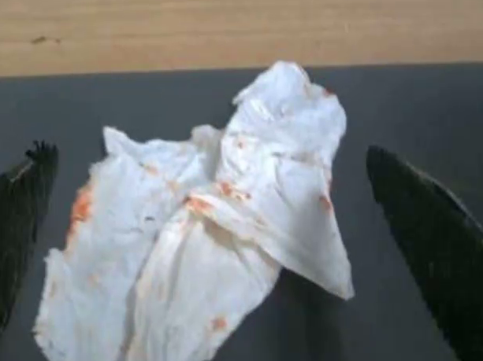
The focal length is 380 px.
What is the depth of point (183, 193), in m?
0.142
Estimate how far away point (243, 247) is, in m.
0.132
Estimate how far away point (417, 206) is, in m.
0.101
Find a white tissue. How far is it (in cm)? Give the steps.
Location: (124, 326)
Opposite edges: (42, 300), (328, 189)
Apparent span = sqrt((328 - 42)**2 + (300 - 189)**2) = 307 px
True span ~ 10.6 cm
Distance = focal length * true span / apparent span = 380 * 10.6 / 307 = 13.1 cm
